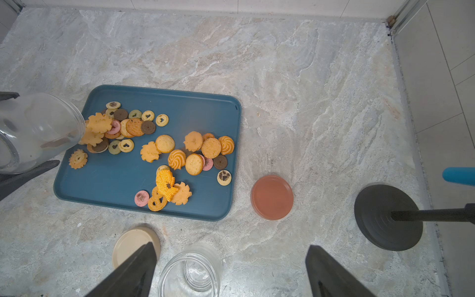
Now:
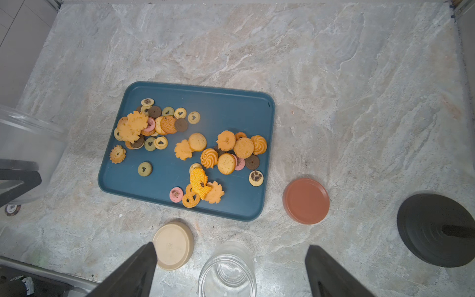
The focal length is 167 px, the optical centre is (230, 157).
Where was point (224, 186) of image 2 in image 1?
[192, 187]
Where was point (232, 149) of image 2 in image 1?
[200, 149]
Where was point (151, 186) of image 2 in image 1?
[114, 191]
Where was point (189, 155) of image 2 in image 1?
[156, 157]
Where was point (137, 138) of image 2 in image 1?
[100, 141]
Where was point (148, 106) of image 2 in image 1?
[113, 109]
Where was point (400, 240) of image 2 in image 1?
[358, 229]
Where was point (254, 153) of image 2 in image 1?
[221, 153]
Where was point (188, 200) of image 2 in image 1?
[154, 203]
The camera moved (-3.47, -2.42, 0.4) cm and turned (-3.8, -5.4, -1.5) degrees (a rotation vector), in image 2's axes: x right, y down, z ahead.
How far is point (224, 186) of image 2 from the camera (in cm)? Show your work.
Match in image 1: (192, 187)
Lens distortion: small
Corrected for the turn = (192, 187) rotated by (3.8, 5.4, 1.5) degrees = (208, 175)
Parallax in x = 208 − 224 = -16 px
Pixels from centre = 208 − 230 = -22 px
Depth = (focal length × move right − pixels from centre × move ahead) / parallax = (167 × (-3.47) − (-22) × 0.4) / (-16) = (-579.49 − (-8.8)) / (-16) = -570.69 / (-16) = 35.7 cm
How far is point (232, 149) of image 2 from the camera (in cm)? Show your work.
Match in image 1: (200, 149)
Lens distortion: small
Corrected for the turn = (200, 149) rotated by (3.8, 5.4, 1.5) degrees = (216, 137)
Parallax in x = 216 − 232 = -16 px
Pixels from centre = 216 − 230 = -14 px
Depth = (focal length × move right − pixels from centre × move ahead) / parallax = (167 × (-3.47) − (-14) × 0.4) / (-16) = (-579.49 − (-5.6)) / (-16) = -573.89 / (-16) = 35.9 cm
